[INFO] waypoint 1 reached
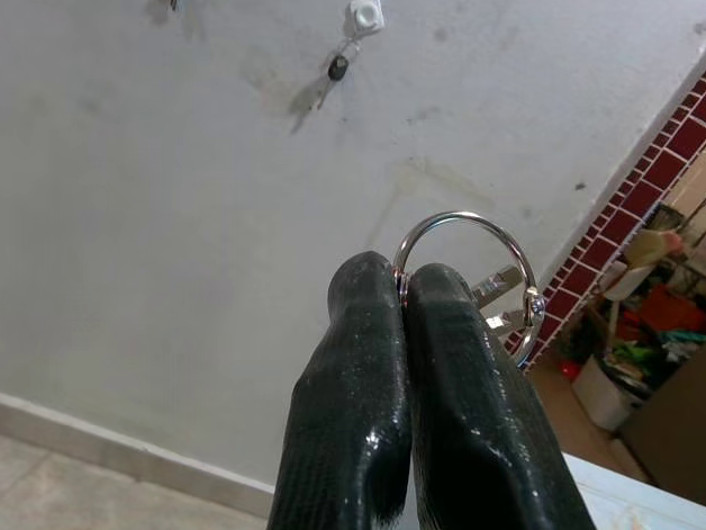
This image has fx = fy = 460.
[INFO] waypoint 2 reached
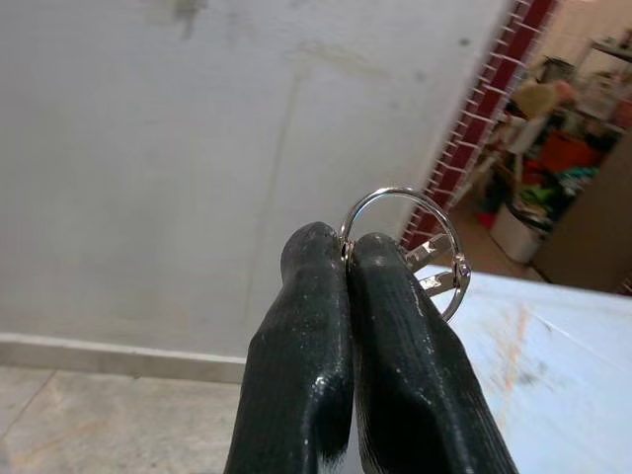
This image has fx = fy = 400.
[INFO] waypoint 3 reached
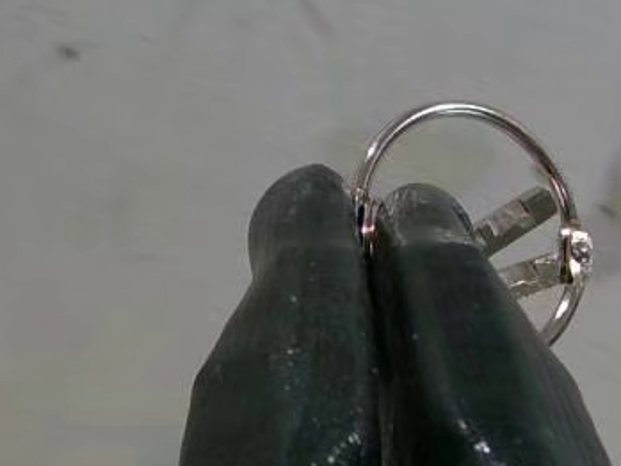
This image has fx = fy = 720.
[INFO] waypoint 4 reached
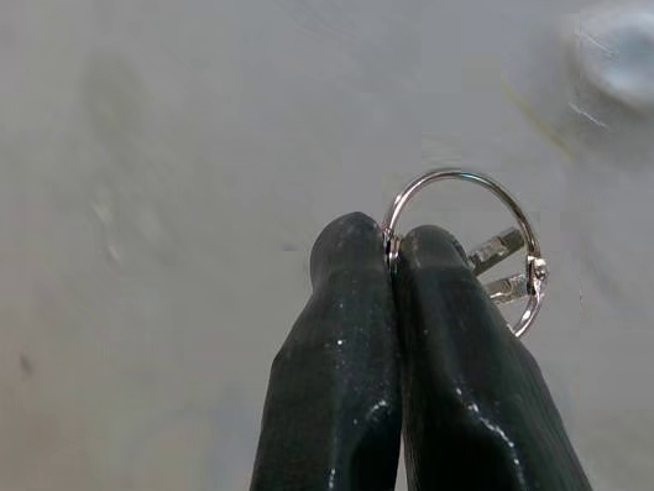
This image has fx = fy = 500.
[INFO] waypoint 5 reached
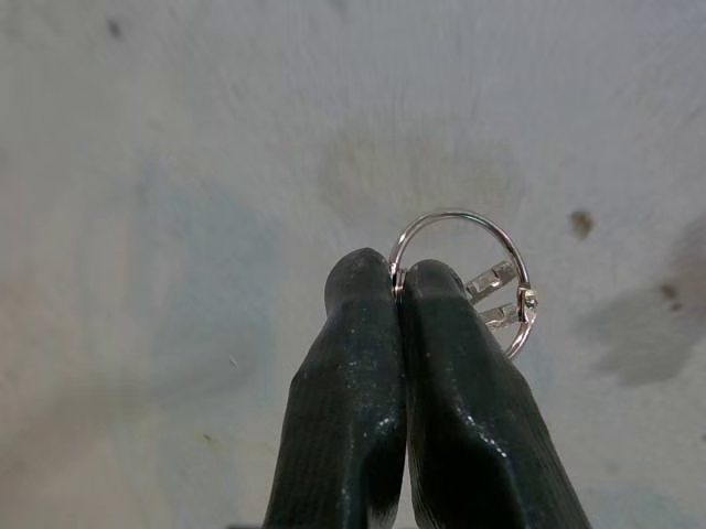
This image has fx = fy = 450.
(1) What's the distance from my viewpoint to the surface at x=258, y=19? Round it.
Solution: The depth is 8 in.
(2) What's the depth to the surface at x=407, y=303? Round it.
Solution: 3 in, roughly.
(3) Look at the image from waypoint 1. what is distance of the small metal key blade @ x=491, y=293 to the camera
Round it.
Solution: That's 4 in.
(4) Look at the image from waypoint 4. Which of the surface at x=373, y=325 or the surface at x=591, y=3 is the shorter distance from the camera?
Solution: Looks like the surface at x=373, y=325.
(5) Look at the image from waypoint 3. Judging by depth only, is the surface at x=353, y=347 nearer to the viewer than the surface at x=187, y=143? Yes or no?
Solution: Yes
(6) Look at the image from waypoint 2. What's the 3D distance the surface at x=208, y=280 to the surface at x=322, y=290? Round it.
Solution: My estimate is 34 in.
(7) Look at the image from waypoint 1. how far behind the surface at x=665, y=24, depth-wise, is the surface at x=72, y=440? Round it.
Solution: 11 in behind.
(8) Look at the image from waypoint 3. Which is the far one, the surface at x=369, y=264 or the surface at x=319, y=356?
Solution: The surface at x=369, y=264 is deeper.
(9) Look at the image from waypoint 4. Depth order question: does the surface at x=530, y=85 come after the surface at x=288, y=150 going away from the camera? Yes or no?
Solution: No
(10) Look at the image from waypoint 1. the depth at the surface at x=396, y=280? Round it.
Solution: 4 in from the camera.
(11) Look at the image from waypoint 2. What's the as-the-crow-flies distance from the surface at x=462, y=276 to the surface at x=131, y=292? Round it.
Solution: Around 35 in.
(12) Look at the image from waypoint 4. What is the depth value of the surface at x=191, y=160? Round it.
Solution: I'd say 12 in.
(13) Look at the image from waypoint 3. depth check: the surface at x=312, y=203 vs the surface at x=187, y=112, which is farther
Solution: The surface at x=187, y=112 is the farther one.
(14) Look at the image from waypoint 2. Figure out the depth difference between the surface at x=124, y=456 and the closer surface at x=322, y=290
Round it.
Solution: The gap is 30 in.
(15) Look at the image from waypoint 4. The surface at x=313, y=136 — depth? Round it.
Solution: About 10 in from the camera.
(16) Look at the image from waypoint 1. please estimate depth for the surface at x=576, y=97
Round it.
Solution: I'd say 27 in.
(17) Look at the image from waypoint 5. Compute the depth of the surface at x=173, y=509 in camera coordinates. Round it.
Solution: Its depth is about 12 in.
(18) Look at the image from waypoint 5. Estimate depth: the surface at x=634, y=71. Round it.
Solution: 5 in or so.
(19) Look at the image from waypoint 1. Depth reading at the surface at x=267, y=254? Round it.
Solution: Approximately 31 in.
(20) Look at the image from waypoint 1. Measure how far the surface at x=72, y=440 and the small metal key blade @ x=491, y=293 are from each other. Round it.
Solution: Around 42 in.
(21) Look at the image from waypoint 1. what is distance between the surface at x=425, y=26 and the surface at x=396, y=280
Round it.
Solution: About 26 in.
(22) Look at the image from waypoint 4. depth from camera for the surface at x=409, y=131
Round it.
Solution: About 9 in from the camera.
